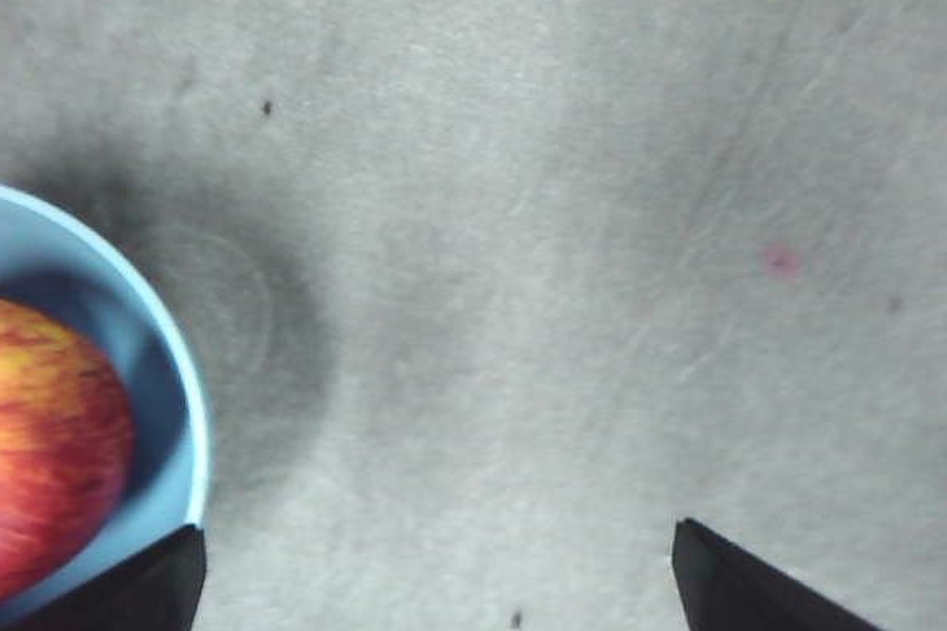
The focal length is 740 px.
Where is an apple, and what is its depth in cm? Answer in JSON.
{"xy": [18, 420], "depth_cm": 14.8}
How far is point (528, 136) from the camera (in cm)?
22.1
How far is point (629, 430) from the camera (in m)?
0.220
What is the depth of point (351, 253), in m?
0.217
